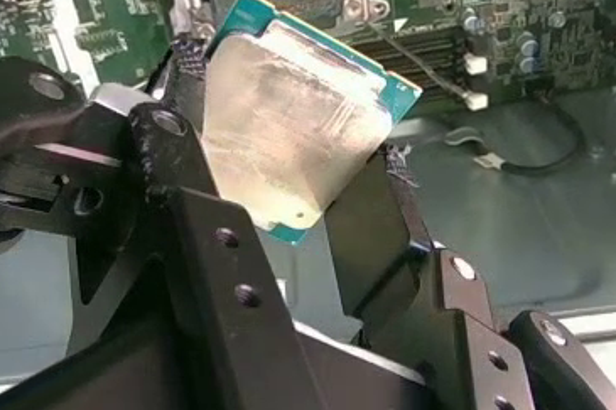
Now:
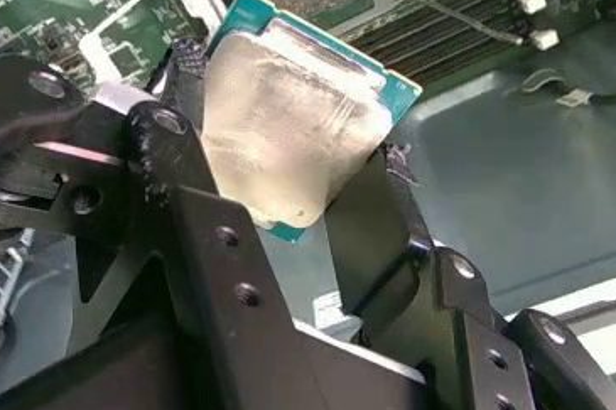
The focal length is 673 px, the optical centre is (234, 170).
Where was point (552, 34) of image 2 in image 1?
[483, 98]
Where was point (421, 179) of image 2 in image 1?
hidden
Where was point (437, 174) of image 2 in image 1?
hidden
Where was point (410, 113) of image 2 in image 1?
hidden
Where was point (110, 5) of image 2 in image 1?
out of view
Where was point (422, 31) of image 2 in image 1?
hidden
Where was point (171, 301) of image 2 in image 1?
on the gripper
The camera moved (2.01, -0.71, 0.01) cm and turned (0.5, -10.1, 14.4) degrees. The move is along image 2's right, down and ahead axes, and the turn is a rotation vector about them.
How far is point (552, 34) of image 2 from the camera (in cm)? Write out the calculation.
In image 1: (483, 98)
Lens distortion: small
With the camera's turn undone = (483, 98) rotated by (-0.5, 10.1, -14.4) degrees = (599, 18)
Disparity in x = 599 − 552 = 47 px
Pixels from centre = 599 − 234 = 365 px
Depth = (focal length × move right − pixels from centre × move ahead) ÷ disparity = (673 × 2.01 − 365 × 0.01) ÷ 47 = (1352.73 − 3.65) ÷ 47 = 1349.08 ÷ 47 = 28.7 cm
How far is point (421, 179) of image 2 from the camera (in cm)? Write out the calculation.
In image 1: hidden, so can't triangulate
Depth by eye ≈ 29.8 cm
